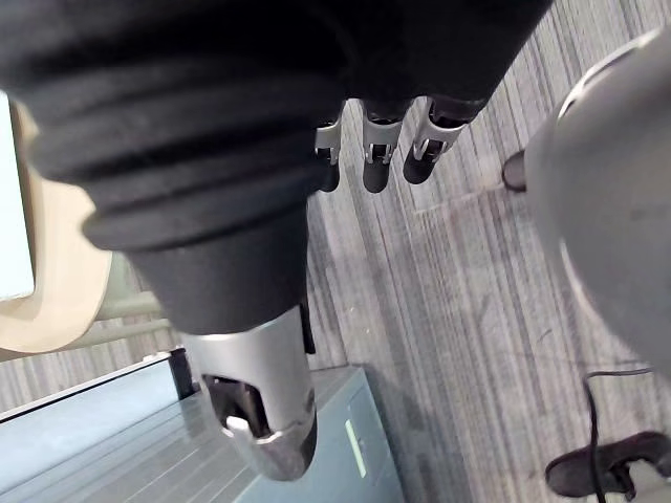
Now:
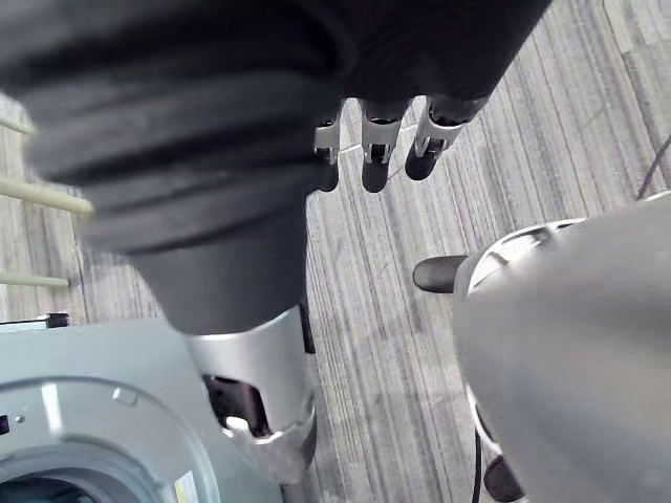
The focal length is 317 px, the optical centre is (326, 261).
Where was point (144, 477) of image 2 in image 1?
out of view
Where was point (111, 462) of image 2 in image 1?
out of view
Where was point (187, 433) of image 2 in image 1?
out of view
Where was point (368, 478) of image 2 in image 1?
out of view
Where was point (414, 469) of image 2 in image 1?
out of view
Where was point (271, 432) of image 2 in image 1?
on the gripper
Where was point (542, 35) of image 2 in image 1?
out of view
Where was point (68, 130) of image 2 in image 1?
on the gripper
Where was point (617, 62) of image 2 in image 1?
out of view
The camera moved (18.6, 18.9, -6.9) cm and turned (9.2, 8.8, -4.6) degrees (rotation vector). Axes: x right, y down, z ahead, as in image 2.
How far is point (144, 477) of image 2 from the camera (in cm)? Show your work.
In image 1: out of view, so can't triangulate
Depth ≈ 38.3 cm
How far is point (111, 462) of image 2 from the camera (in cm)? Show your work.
In image 1: out of view, so can't triangulate
Depth ≈ 35.7 cm
